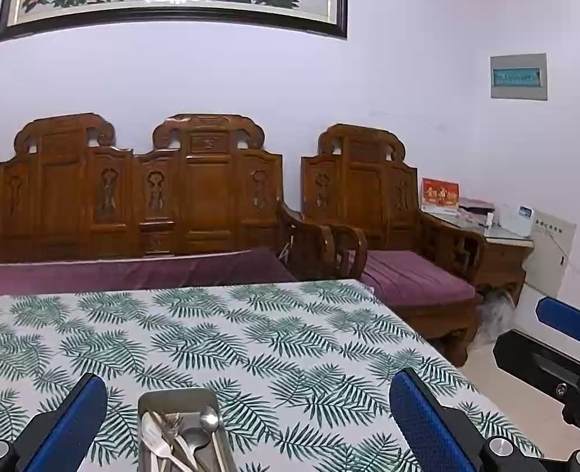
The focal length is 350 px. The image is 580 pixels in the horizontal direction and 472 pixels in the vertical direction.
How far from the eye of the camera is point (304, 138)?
176.7cm

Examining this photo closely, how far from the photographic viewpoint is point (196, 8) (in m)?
1.428

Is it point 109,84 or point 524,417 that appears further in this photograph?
point 109,84

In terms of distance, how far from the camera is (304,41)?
163.9 centimetres

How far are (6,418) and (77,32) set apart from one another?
5.499 feet

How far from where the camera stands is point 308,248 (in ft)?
4.406

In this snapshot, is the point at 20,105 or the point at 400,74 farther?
the point at 400,74

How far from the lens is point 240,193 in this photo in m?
1.659

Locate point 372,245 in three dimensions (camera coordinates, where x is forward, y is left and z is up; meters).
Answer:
(1.880, -0.447, -0.044)

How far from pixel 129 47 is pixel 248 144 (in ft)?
2.519

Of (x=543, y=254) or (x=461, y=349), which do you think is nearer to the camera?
(x=461, y=349)

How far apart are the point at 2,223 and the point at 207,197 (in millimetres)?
1035

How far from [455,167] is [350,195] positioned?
2.732ft

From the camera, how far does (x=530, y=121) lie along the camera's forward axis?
1.689 m

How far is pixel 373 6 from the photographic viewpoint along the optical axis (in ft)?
5.535

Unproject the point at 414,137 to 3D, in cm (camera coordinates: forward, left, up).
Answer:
(195.0, -74.0, 58.8)

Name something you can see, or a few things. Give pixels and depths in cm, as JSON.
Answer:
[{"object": "fern-print tablecloth", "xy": [279, 355], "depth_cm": 70.4}]

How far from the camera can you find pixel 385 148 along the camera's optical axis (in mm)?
1884
